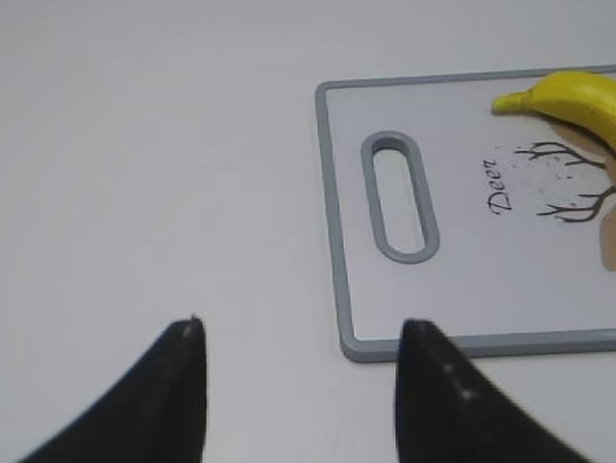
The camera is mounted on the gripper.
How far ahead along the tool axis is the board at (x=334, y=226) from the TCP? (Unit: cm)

29.6 centimetres.

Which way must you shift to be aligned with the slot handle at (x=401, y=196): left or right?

Right.

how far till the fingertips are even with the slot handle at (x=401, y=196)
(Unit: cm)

31.6 centimetres.

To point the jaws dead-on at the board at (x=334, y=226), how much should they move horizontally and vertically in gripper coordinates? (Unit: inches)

Right by 1.0 inches; down by 3.9 inches.

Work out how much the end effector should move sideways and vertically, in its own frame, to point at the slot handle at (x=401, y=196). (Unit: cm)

Right by 7.1 centimetres; down by 8.6 centimetres.

